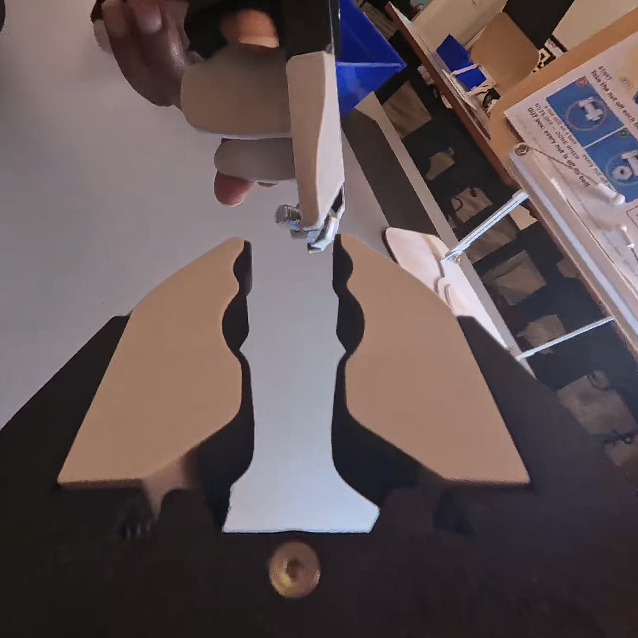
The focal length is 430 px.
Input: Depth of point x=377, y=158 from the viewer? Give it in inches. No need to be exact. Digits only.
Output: 24
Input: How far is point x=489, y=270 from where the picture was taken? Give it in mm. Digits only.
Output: 2065
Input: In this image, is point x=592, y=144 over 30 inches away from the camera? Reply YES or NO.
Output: NO.
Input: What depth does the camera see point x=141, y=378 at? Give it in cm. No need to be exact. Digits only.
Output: 8
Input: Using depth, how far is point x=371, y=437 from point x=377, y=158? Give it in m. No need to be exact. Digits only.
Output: 0.60
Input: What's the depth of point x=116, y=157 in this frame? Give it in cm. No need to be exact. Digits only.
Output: 26
